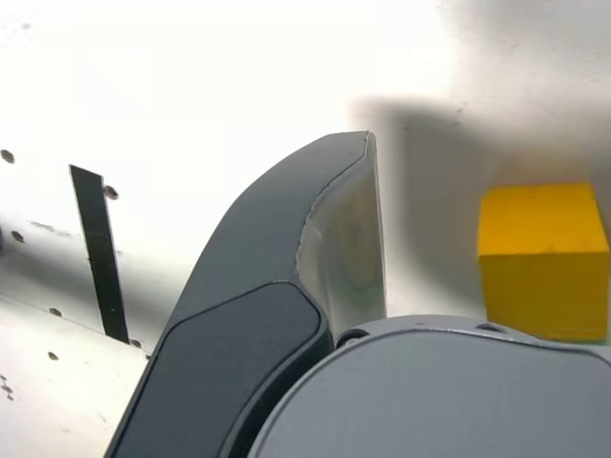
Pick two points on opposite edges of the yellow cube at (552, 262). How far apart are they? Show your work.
Actual size ≈ 4.1 cm
Opposite edges: (478, 262), (610, 262)
Apparent size = 610 - 478 = 132 px
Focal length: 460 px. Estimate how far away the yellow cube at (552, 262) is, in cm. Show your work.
Distance = focal length × actual size / apparent size = 460 × 4.1 / 132 = 14.3 cm
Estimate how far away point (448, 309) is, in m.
0.223
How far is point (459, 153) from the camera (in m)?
0.178
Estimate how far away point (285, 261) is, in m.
0.079
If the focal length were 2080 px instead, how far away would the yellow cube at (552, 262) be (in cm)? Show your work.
Distance = focal length × actual size / apparent size = 2080 × 4.1 / 132 = 64.6 cm
